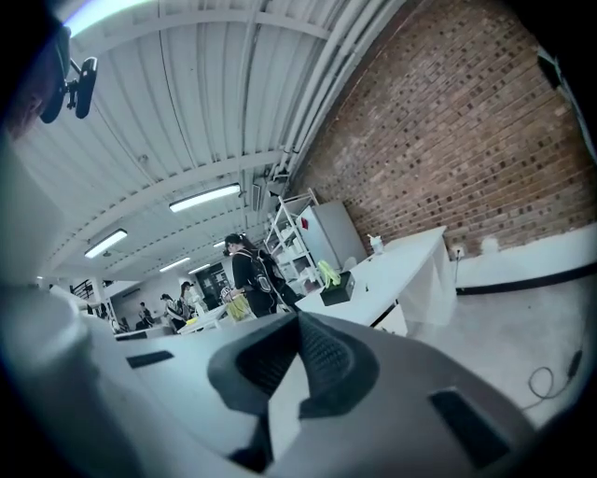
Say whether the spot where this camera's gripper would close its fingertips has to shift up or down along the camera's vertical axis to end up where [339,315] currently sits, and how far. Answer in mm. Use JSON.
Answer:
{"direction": "down", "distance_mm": 281}

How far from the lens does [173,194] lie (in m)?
1.987

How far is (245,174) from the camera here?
2.599 metres

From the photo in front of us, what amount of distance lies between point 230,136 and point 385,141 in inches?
78.74

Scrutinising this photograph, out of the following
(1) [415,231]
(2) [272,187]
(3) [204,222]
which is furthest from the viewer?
(3) [204,222]

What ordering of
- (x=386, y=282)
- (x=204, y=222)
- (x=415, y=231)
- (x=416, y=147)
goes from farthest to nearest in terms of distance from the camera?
1. (x=204, y=222)
2. (x=415, y=231)
3. (x=416, y=147)
4. (x=386, y=282)

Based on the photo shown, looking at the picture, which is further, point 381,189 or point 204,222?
point 204,222

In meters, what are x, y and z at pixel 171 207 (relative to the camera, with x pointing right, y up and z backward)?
(-2.005, 0.512, -1.739)

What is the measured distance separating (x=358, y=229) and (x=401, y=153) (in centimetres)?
111.2

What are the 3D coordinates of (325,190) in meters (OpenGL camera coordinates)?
(0.428, 0.813, -2.229)

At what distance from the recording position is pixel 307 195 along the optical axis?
2.424 m

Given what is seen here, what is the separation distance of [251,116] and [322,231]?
1837 mm

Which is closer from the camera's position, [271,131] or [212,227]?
[271,131]

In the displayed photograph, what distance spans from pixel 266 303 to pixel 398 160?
193.1 centimetres

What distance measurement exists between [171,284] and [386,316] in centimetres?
593.6

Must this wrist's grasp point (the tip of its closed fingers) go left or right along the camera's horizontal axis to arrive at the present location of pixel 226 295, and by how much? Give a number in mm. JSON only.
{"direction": "left", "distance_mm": 784}

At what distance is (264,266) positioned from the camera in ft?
4.439

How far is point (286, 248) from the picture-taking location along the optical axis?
2946 mm

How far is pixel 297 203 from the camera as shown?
7.836ft

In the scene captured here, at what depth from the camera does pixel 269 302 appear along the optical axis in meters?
1.313

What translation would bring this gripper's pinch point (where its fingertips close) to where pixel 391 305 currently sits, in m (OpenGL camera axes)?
(0.443, -0.257, -0.457)

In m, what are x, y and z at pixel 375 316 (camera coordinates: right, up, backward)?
(0.295, -0.296, -0.468)

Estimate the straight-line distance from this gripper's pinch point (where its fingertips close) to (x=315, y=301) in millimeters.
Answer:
837

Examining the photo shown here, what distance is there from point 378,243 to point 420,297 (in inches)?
23.33

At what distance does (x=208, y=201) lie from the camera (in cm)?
275.7

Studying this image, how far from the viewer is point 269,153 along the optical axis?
2277mm
